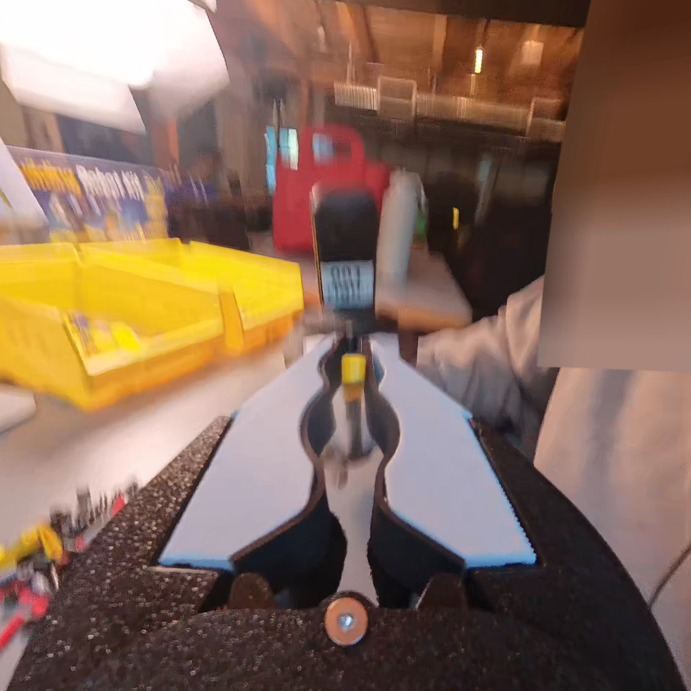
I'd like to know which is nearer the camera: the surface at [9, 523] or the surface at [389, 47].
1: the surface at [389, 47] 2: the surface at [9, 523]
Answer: 2
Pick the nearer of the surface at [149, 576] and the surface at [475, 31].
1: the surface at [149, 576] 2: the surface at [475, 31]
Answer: 1
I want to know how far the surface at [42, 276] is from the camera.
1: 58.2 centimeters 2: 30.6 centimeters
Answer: 1
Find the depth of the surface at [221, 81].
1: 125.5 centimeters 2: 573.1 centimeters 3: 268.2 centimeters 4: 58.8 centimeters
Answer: 4
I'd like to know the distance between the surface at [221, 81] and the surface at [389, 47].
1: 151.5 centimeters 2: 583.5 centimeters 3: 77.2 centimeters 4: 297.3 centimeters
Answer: 2
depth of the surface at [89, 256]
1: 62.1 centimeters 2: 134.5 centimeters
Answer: 1
